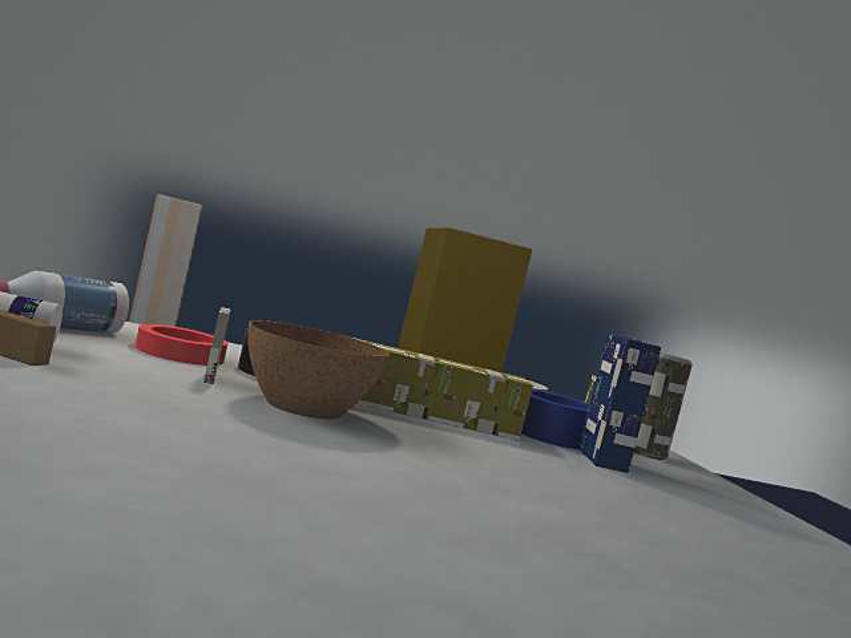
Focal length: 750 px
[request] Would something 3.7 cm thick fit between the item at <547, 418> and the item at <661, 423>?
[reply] Yes.
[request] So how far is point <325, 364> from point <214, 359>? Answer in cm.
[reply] 14.5 cm.
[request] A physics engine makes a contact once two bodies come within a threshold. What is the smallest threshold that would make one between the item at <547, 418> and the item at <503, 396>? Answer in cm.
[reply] 0.6 cm.
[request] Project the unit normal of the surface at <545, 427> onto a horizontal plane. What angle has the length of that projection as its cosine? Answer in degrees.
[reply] 0°.
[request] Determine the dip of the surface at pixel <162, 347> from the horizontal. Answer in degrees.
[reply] 90°.
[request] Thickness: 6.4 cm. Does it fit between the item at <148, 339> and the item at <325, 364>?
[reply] Yes.
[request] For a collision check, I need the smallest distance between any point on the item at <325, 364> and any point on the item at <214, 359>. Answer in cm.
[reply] 2.5 cm.
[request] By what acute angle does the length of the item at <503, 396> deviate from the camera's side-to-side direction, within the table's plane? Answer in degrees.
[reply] 3°.
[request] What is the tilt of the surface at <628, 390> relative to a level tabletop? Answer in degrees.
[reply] 90°.
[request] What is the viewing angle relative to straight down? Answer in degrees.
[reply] 86°.
